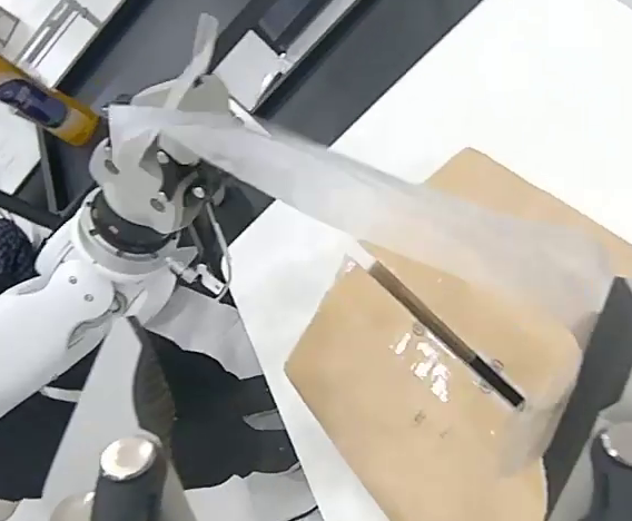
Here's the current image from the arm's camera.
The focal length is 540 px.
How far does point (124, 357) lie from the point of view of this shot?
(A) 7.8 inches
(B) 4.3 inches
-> (B)
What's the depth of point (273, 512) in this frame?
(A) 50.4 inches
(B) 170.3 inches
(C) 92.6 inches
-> (A)
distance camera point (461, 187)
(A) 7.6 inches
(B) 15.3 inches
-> (B)
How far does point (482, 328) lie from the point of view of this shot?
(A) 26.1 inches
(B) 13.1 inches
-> (B)
